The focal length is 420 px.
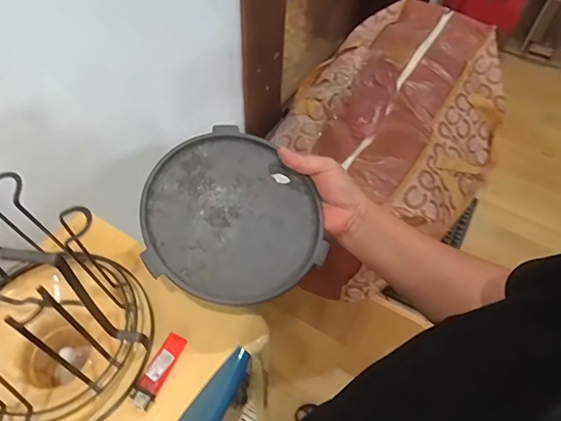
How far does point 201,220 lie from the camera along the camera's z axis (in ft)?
1.406

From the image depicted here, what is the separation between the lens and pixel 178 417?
16.16 inches

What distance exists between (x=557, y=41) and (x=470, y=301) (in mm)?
2580

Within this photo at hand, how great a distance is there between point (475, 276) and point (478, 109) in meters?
0.814

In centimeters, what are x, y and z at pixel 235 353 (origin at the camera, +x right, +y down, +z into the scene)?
(-4.9, 15.3, 45.4)

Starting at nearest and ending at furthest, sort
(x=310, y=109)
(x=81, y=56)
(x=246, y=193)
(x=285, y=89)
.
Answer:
1. (x=246, y=193)
2. (x=81, y=56)
3. (x=310, y=109)
4. (x=285, y=89)

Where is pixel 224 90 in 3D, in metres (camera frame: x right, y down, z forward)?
(-0.117, -0.246, 0.867)

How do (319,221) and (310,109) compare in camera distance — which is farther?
(310,109)

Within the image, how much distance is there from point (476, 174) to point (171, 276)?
2.888 ft

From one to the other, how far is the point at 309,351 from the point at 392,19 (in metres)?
1.030

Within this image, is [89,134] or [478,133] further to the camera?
[478,133]

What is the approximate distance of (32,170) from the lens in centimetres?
52.3

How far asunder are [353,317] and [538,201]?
3.142 feet

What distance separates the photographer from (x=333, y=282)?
3.548 ft

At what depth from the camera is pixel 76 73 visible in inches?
28.77

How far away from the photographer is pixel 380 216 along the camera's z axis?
457 mm

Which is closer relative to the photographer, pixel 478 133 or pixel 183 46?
pixel 183 46

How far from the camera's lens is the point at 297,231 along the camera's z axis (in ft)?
1.480

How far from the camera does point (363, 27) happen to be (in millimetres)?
1205

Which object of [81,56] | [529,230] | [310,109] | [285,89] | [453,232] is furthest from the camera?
[285,89]

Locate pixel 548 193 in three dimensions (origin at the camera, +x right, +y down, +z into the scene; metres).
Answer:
(1.100, -0.070, 1.842)

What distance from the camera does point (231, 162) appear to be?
0.464 m

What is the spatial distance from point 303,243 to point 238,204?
0.079 m
